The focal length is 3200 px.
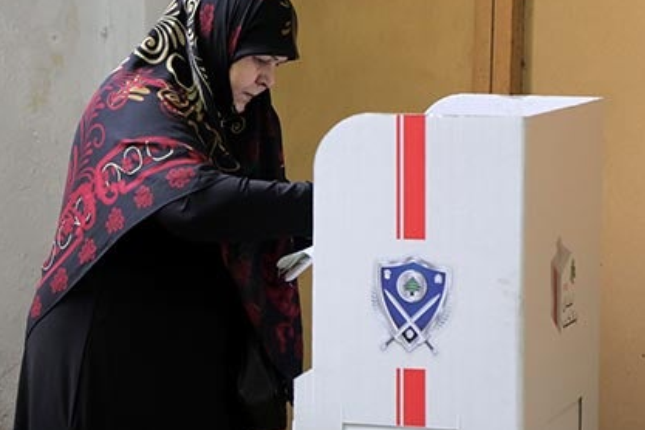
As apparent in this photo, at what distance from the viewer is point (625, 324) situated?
562 cm

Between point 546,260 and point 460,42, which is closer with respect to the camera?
point 546,260

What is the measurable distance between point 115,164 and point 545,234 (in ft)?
2.84

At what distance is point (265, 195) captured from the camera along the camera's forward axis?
4.10m

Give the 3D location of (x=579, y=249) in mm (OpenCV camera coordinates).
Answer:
(322, 44, 4021)

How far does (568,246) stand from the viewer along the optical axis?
12.7ft

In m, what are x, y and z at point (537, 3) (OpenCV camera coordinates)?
(0.38, -0.38, 5.70)

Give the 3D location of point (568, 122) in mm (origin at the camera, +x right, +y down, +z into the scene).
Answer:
(293, -110, 3821)

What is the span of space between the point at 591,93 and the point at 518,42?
217 mm

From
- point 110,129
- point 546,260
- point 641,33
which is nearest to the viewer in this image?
point 546,260

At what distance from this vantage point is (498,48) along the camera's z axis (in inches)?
226

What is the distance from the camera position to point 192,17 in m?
4.51

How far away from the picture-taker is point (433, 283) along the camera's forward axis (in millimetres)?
3475

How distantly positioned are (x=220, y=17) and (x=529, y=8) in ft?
4.43

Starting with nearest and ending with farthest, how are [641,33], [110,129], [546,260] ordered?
[546,260] → [110,129] → [641,33]

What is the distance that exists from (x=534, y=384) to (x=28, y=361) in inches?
49.0

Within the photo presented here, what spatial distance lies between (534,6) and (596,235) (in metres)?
1.50

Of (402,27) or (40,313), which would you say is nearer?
(40,313)

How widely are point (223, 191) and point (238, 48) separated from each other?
0.42 metres

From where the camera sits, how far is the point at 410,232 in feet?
11.4

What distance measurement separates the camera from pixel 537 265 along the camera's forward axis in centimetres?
354

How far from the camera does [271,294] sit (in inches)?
182
